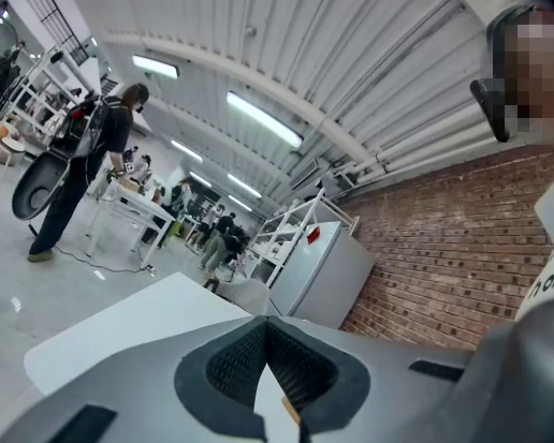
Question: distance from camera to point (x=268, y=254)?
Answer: 2.24 m, roughly.

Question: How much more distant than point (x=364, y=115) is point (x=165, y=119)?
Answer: 2.08 m behind.

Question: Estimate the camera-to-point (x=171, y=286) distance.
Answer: Roughly 0.43 m from the viewpoint.

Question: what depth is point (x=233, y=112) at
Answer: Roughly 2.75 m.

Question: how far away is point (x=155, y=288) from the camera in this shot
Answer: Roughly 0.36 m from the viewpoint.

